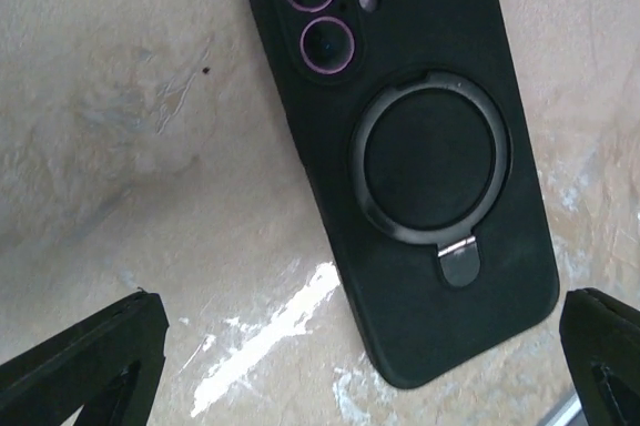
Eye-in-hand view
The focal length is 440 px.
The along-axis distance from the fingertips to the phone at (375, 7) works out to 0.061 m.
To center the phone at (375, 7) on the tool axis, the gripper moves 0.004 m to the right and 0.058 m up.
